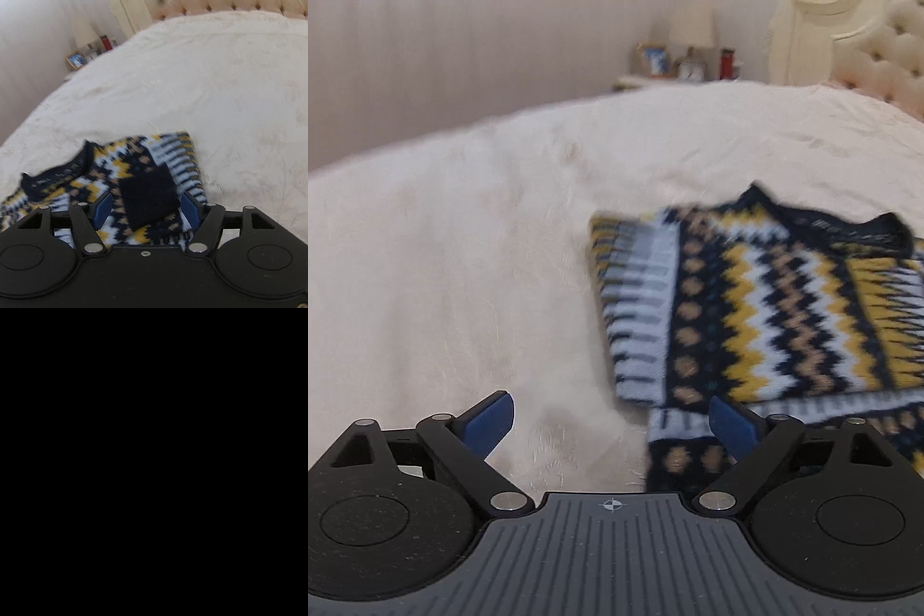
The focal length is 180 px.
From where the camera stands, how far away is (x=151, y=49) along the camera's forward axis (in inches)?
24.93

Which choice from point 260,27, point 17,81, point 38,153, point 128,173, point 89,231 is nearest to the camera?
point 89,231

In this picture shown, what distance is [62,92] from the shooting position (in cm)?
63.6

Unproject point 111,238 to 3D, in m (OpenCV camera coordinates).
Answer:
(-0.047, 0.094, 0.179)

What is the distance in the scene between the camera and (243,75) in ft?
1.059

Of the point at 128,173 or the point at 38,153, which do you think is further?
the point at 38,153

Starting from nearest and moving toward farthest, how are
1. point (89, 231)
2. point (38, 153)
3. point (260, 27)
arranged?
point (89, 231)
point (38, 153)
point (260, 27)

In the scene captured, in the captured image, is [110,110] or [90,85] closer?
[110,110]

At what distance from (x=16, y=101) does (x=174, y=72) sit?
122.0 centimetres

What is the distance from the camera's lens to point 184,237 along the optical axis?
15.7 cm

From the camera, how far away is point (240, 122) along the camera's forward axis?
0.241 metres

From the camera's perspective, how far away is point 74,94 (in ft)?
1.812

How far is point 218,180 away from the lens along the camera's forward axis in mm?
186

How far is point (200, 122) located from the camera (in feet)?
0.873

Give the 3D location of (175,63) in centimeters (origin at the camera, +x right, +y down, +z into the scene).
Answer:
(6.3, -25.6, 45.5)

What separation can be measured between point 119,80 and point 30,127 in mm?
365

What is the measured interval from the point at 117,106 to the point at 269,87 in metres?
0.324

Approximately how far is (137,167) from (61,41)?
1.536 metres

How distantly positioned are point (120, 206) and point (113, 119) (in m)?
0.201

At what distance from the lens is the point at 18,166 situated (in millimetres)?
375

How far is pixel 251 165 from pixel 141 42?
789 mm

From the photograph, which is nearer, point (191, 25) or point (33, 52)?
point (191, 25)

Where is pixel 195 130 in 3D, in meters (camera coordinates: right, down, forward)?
(0.062, -0.035, 0.258)
